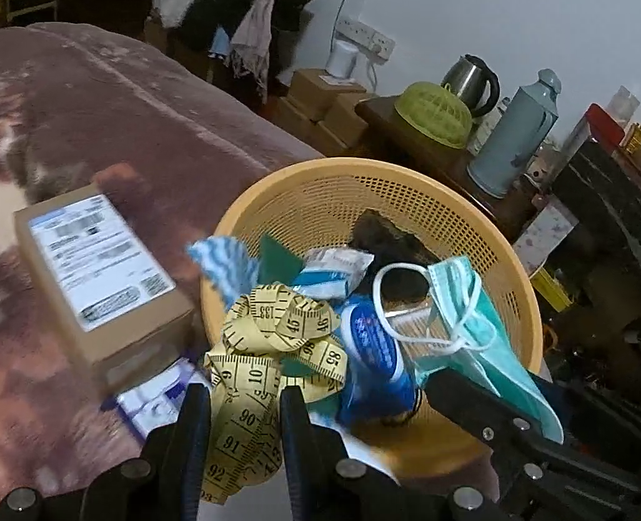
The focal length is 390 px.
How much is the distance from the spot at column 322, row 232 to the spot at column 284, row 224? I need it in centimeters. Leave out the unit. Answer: 4.7
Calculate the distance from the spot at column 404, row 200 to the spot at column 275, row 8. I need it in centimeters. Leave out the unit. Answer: 124.5
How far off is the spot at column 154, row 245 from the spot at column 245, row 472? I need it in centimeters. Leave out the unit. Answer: 30.0
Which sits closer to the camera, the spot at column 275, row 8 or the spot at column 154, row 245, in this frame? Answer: spot at column 154, row 245
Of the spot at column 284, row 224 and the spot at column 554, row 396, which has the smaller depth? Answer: spot at column 554, row 396
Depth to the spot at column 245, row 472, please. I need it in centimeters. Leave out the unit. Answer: 10.7
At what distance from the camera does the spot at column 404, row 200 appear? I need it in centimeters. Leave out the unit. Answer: 37.8
